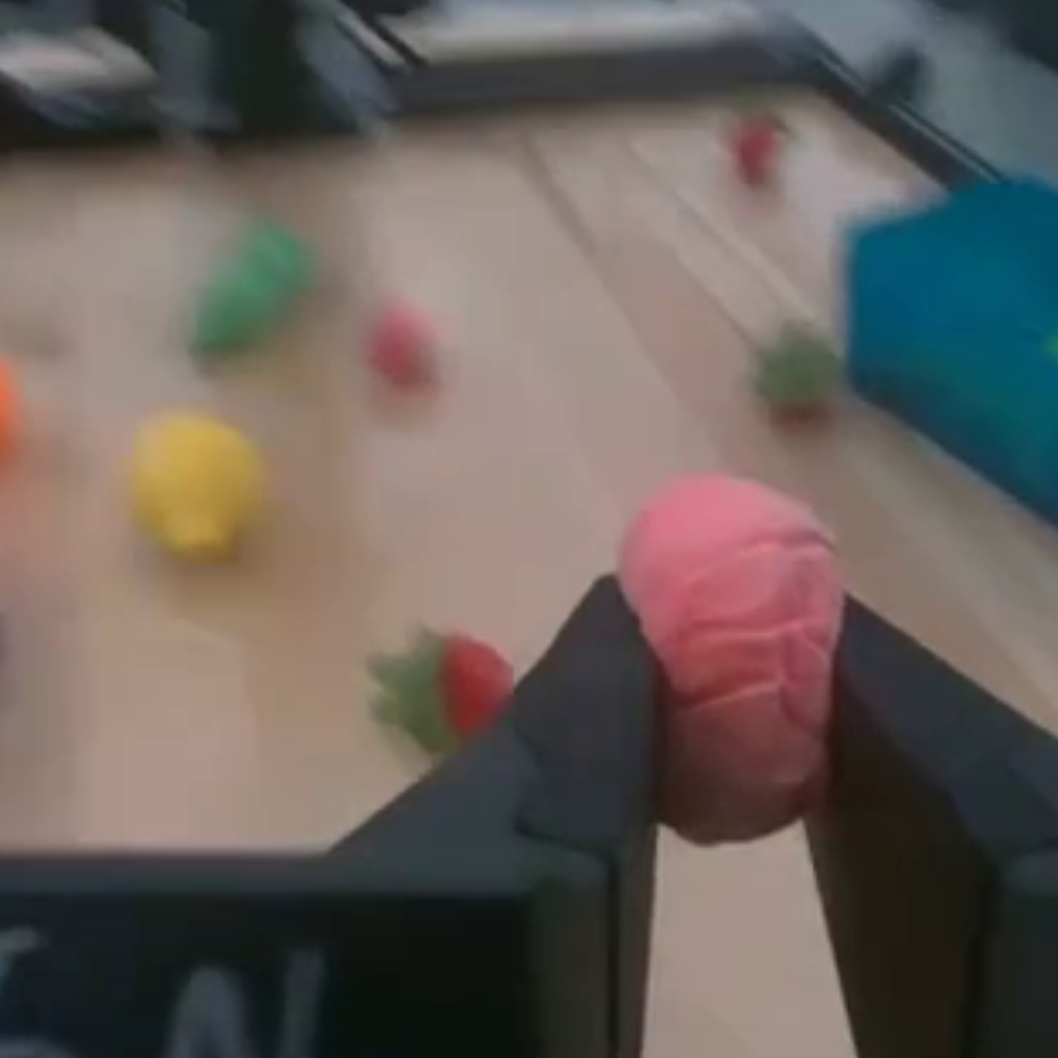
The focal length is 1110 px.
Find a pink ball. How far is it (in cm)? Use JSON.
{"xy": [733, 576], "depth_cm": 9.1}
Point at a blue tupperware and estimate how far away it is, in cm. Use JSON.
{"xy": [981, 270], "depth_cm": 53.3}
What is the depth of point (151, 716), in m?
0.332
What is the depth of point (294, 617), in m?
0.367
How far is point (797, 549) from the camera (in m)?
0.094
